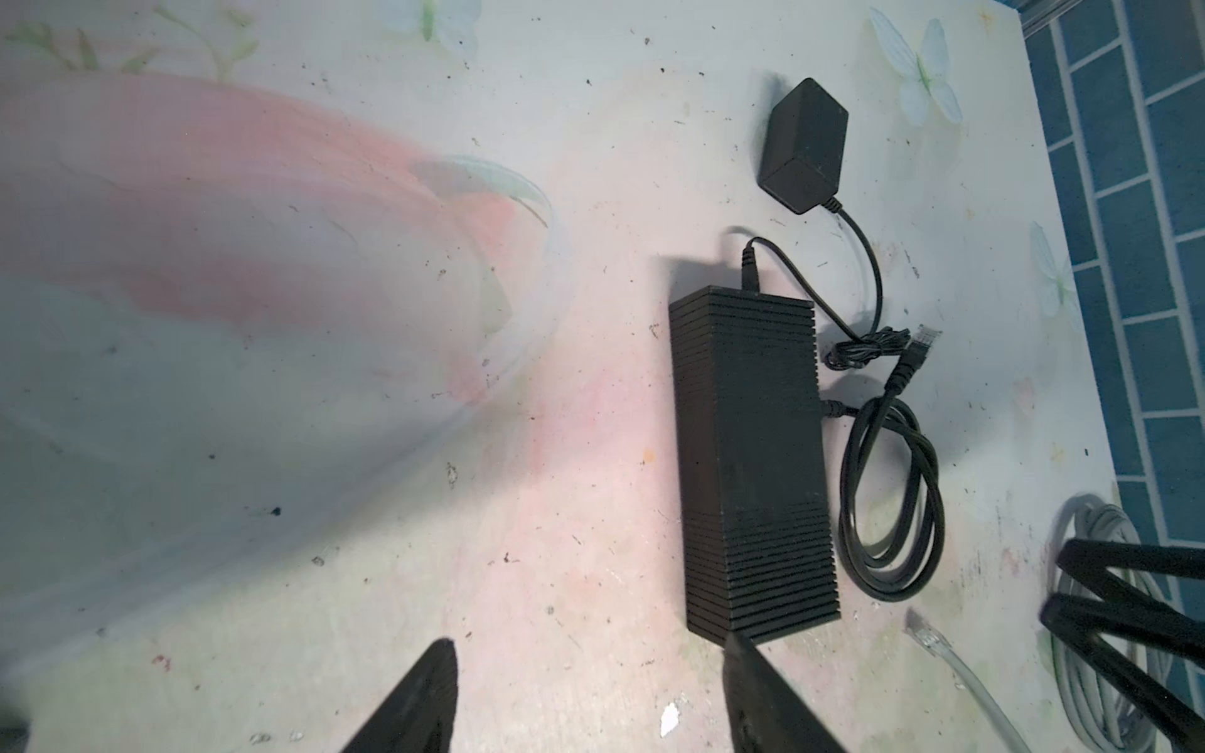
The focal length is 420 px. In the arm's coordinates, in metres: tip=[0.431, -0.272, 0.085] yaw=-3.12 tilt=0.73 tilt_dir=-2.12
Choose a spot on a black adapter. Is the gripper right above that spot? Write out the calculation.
Black adapter: at (809, 118)
Spot straight below the gripper: (498, 582)
Error right in the picture ≈ 0.154 m
Error up in the picture ≈ 0.210 m
Picture right, in the arm's axes = (cos(yaw), sin(yaw)) = (cos(-3.12), sin(-3.12)) = (-1.000, -0.022)
Picture up, in the arm's axes = (-sin(yaw), cos(yaw)) = (0.022, -1.000)
Move = error right · picture right + error up · picture up = 0.154 · (-1.000, -0.022) + 0.210 · (0.022, -1.000) = (-0.149, -0.213) m
Target = tip + move = (0.431, -0.272) + (-0.149, -0.213) = (0.282, -0.485) m
Distance to move = √((-0.149)² + (-0.213)²) = 0.260 m
Lined up (within 0.02 m)? 0.260 ≥ 0.02, so no
